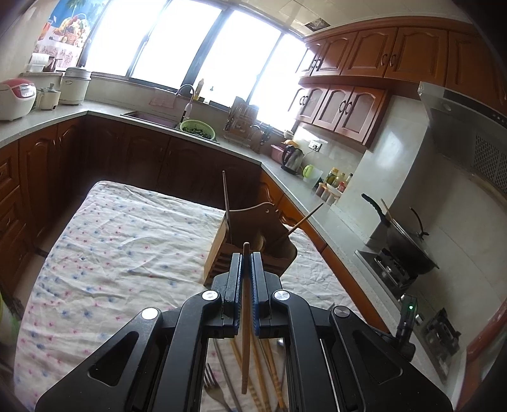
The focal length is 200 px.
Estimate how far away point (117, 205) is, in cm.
43.8
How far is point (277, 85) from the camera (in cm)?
186.9
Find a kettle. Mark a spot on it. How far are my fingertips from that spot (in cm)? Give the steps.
Where the fingertips would meet: pixel (243, 259), depth ≈ 13.1 cm
Kettle: pixel (293, 155), depth ≈ 159.3 cm
Forward = object depth - fingertip depth = 159.3 - 13.1 = 146.2 cm
Right of the fingertips ≈ 42.1 cm
Down from the fingertips ≈ -48.6 cm
Distance = √(forward² + right² + down²) = √(146.2² + 42.1² + (-48.6)²) = 159.7 cm
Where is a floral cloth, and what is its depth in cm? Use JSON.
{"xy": [132, 249], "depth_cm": 35.1}
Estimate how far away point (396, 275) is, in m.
0.61
